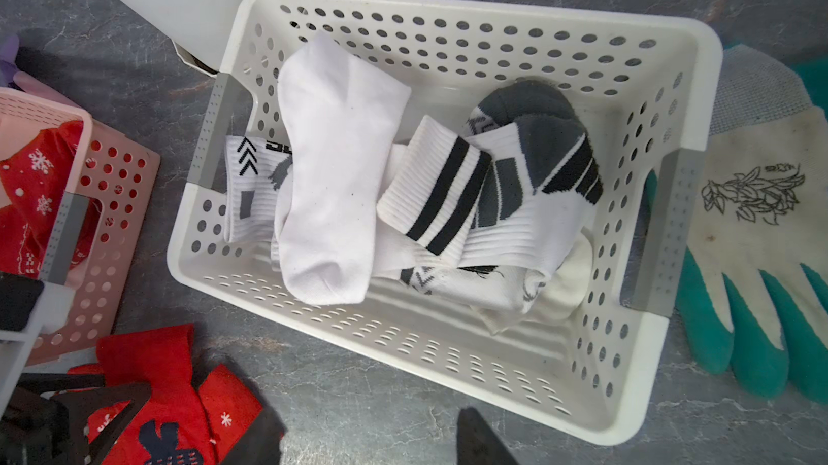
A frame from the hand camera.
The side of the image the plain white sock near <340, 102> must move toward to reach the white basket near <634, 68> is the right.
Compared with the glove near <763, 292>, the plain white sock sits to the left in the photo.
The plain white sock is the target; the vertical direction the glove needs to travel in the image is up.
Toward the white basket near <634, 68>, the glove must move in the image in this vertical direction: up.
